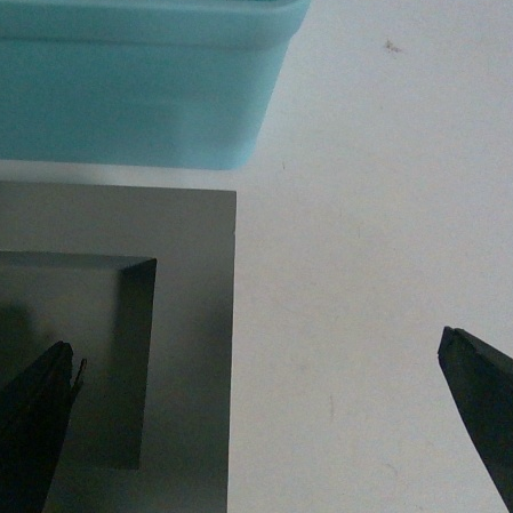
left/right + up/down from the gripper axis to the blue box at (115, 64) Left 3.4cm; up 4.8cm
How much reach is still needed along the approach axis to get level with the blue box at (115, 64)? ~7.0cm
